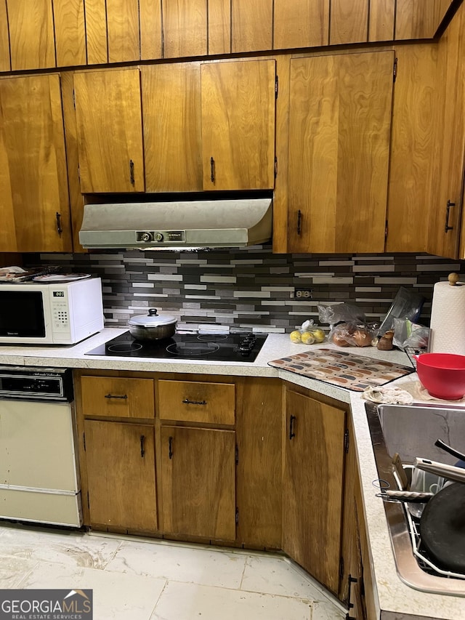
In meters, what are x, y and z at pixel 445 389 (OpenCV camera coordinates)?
(0.68, 0.25, 1.49)

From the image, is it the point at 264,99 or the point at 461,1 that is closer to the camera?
the point at 461,1

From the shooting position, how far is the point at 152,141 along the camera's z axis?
86.1 inches

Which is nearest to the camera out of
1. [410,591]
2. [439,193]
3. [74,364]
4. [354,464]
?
[410,591]

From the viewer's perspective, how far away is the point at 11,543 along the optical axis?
7.44 ft

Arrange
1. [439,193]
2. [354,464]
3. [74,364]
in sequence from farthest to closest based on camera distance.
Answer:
1. [74,364]
2. [439,193]
3. [354,464]

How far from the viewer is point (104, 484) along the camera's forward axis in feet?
7.29

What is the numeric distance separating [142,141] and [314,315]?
1224 mm

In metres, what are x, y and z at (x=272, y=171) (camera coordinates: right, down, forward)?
(0.18, -0.62, 2.09)

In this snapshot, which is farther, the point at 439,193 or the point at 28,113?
the point at 28,113

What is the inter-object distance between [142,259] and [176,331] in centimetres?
45

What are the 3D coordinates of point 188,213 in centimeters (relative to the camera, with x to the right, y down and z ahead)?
(-20, -43, 208)

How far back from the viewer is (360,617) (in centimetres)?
116

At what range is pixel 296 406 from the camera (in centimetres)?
193

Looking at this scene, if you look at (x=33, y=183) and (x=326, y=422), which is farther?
(x=33, y=183)

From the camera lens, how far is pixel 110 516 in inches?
88.5

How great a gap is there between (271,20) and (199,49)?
33 cm

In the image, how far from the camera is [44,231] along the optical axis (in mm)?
2365

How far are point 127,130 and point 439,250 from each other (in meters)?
1.48

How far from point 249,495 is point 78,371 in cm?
97

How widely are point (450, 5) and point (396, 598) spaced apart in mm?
1783

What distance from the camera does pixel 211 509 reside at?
2.13 m

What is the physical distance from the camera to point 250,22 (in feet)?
6.51
